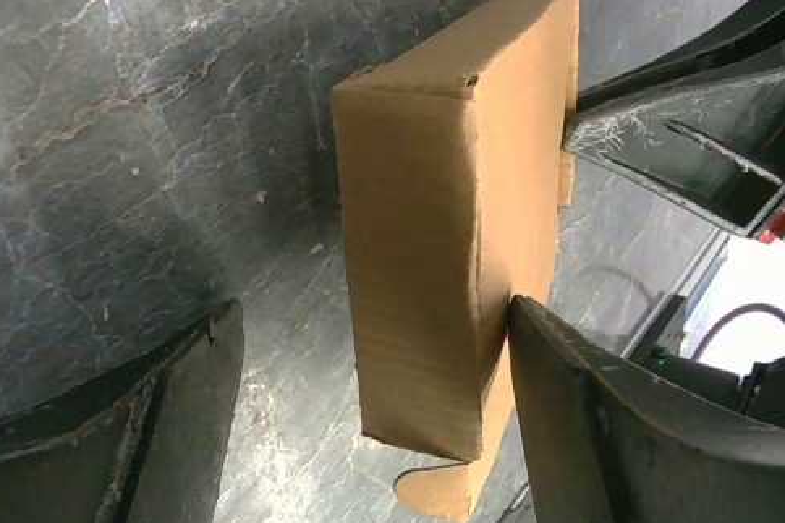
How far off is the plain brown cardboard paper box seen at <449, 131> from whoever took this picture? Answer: approx. 0.106 metres
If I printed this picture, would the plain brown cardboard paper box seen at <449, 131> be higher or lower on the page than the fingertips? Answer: higher
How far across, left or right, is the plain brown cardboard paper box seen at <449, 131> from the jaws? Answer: right 0.013 metres
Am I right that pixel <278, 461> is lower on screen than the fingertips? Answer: yes
